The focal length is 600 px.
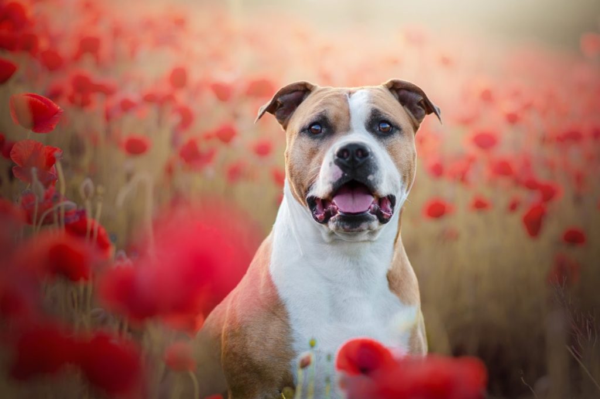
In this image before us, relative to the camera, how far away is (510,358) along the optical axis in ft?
14.6

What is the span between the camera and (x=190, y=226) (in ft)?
4.74

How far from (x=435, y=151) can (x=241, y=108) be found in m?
1.97

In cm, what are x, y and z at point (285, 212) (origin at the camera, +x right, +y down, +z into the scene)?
(-8, 7, 329)

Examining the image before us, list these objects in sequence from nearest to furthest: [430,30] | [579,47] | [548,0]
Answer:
[430,30], [579,47], [548,0]

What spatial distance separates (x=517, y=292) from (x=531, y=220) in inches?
38.8

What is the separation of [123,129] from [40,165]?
3059mm

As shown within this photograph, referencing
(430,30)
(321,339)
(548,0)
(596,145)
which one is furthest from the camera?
(548,0)

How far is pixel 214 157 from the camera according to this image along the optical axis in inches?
196

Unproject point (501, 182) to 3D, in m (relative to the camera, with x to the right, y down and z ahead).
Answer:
(1.90, -0.16, 5.70)

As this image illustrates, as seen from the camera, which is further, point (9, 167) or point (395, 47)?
point (395, 47)

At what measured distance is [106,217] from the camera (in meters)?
4.43

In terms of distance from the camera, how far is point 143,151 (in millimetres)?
3965

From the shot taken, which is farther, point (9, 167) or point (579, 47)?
point (579, 47)

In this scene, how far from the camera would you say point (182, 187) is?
498cm

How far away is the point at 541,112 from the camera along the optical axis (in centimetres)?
578

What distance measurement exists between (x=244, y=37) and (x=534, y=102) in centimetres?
306

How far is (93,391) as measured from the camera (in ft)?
6.26

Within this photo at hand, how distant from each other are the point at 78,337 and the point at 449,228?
4000 mm

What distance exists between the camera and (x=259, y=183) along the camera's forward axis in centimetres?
545

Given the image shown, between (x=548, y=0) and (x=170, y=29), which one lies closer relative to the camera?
(x=170, y=29)

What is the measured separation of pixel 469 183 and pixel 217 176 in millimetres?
2157

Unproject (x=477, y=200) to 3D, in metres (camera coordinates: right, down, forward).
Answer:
(1.30, 0.01, 4.43)
